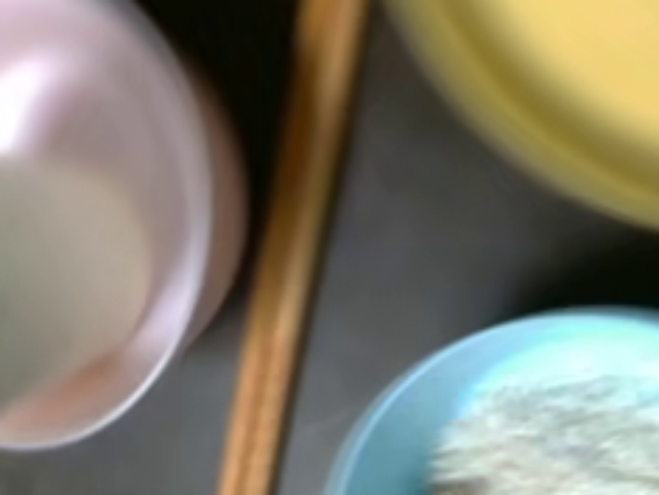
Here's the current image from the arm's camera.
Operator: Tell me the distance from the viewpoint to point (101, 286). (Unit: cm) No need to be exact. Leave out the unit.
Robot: 23
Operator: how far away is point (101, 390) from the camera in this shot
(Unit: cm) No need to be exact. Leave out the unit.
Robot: 23
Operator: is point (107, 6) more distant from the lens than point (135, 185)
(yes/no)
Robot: no
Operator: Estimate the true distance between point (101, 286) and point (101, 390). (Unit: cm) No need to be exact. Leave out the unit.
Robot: 3
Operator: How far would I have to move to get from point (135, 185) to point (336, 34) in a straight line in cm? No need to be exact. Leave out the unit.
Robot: 7
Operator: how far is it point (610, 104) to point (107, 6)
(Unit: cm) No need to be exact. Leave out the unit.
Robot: 12
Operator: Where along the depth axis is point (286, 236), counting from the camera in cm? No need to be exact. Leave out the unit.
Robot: 25
